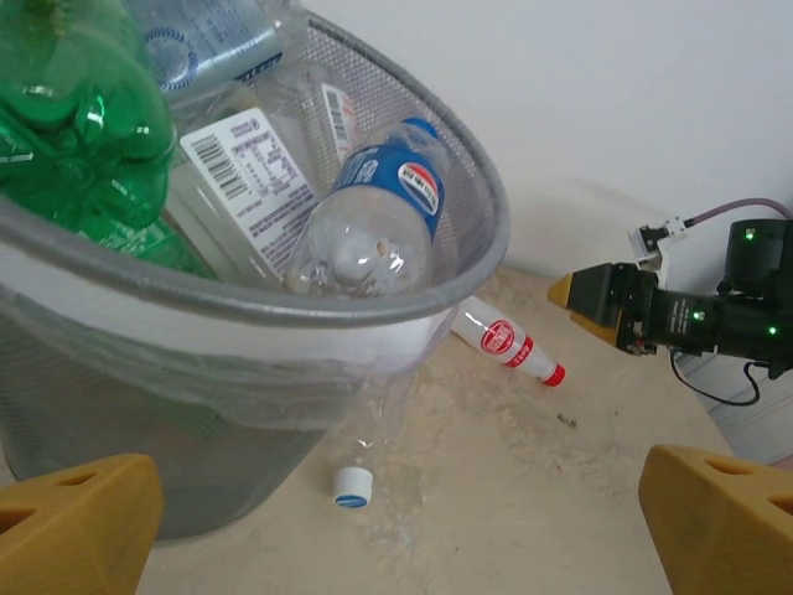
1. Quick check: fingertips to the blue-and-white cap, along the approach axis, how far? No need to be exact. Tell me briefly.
Approximately 198 millimeters.
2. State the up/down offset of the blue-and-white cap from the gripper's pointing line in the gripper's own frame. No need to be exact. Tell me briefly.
220 millimeters down in the tool frame.
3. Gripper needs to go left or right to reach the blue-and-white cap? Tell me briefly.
Left.
